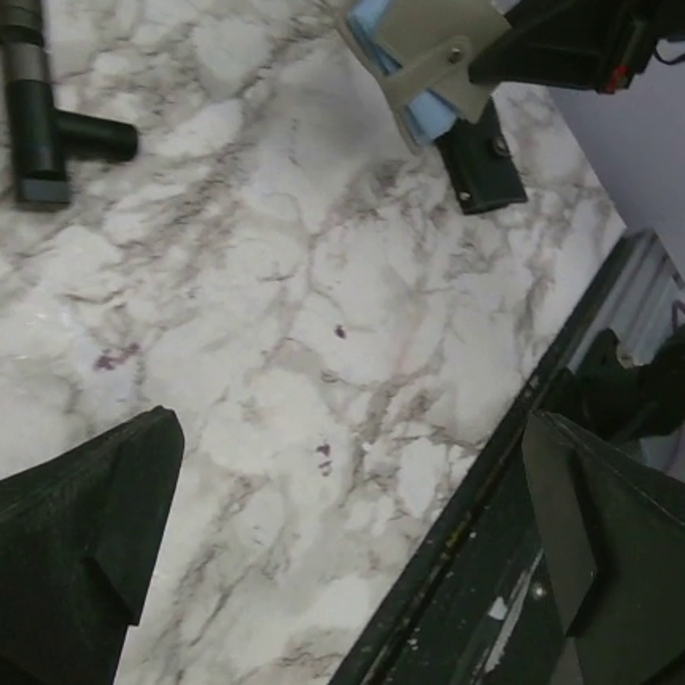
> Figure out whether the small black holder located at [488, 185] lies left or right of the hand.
Right
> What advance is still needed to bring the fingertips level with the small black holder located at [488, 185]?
Approximately 0.366m
